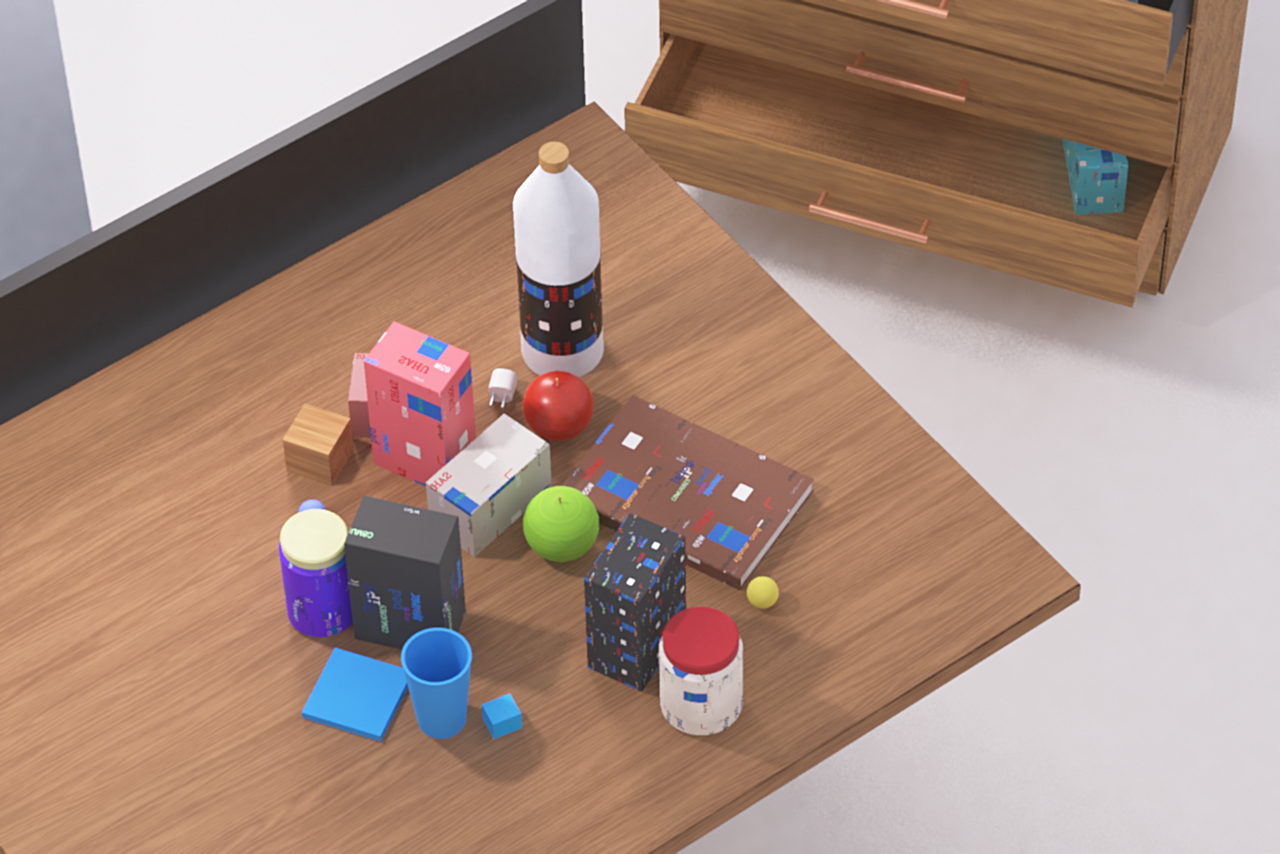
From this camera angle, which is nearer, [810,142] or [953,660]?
[953,660]

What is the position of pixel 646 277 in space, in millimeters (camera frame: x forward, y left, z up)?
(4803, -7, 162)

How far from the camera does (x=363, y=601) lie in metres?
4.446

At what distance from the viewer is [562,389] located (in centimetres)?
461.8

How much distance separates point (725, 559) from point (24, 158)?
111.2 cm

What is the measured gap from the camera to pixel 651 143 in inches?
226.62

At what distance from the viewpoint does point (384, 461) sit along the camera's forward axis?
15.196 ft

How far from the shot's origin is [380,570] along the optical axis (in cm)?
439.6

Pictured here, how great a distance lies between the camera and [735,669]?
435.8cm

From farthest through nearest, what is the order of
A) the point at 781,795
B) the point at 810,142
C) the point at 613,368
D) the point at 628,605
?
the point at 810,142, the point at 781,795, the point at 613,368, the point at 628,605

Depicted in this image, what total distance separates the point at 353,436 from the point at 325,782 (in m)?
0.440

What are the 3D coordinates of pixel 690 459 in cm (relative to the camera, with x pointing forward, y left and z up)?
(461.8, -5.3, -3.4)

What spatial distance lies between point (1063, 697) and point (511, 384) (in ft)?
3.492

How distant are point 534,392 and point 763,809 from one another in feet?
2.966

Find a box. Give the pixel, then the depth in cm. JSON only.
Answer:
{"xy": [403, 572], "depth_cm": 438.7}

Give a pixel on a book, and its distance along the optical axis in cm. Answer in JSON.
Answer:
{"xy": [691, 488], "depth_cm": 459.4}

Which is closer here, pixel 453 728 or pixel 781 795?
pixel 453 728

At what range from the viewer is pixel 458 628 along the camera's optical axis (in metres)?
4.504

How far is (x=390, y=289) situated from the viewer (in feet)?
15.741
